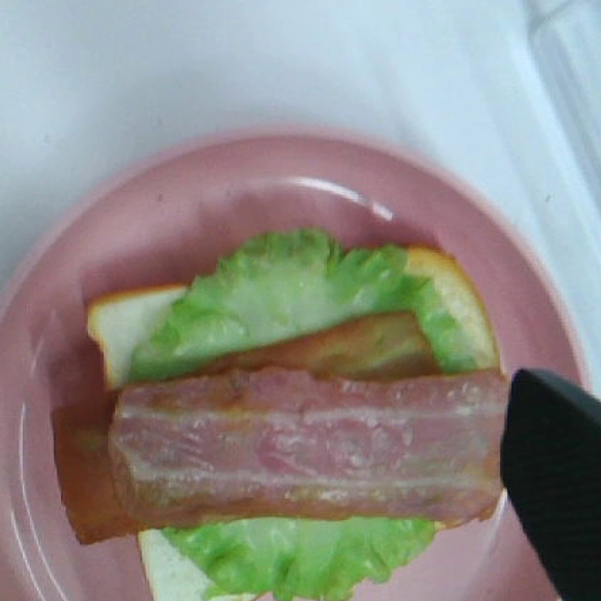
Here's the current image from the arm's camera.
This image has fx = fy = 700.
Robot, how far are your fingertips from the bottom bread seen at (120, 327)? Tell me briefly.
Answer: The gap is 0.105 m.
